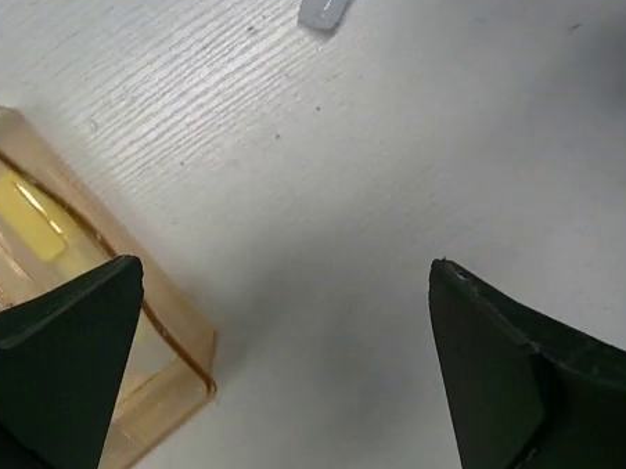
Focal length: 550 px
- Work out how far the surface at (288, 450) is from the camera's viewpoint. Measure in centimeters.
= 29.1
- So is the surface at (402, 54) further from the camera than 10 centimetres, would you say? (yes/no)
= yes
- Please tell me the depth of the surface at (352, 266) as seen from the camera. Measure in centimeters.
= 27.9
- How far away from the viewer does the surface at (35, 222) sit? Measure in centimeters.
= 26.2
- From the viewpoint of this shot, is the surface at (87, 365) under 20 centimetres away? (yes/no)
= yes
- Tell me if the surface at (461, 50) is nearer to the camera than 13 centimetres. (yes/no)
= no
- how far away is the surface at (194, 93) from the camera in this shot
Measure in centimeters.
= 26.0
